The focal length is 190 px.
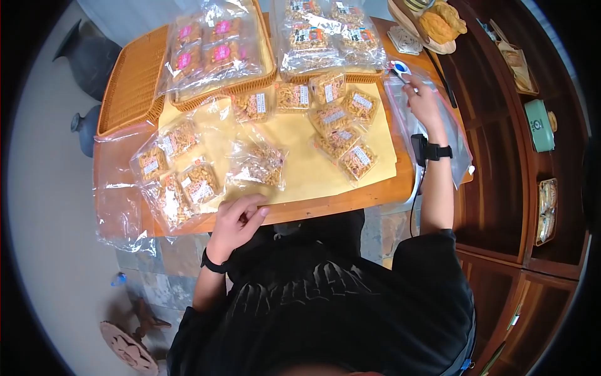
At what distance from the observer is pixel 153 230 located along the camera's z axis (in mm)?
335

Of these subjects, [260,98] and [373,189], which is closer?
[260,98]

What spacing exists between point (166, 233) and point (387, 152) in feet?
1.74

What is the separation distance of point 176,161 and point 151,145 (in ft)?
0.29

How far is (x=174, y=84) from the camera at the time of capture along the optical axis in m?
0.31

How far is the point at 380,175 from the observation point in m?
0.40

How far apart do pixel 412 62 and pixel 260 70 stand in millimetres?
464

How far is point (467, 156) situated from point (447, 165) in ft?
0.84

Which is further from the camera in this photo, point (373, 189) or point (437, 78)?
point (437, 78)

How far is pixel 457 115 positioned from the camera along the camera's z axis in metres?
0.43

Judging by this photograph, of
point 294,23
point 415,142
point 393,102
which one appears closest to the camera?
point 294,23

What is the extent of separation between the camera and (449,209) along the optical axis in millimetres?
326

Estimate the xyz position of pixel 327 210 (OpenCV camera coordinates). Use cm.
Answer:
(5.0, 5.1, 39.3)

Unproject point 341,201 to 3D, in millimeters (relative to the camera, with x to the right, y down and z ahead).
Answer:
(81, 33, 396)

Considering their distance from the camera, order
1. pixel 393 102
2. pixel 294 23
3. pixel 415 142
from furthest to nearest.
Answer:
pixel 393 102
pixel 415 142
pixel 294 23

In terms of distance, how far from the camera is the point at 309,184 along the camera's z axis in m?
0.39

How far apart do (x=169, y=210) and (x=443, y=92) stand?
821 millimetres

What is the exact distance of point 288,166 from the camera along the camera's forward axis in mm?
382

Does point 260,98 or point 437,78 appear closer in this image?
point 260,98

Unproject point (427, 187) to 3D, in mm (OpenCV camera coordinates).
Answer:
(274, 3, 362)

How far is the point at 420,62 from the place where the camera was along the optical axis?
440mm

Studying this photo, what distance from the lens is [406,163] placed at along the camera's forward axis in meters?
0.41

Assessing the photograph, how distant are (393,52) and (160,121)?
671 millimetres
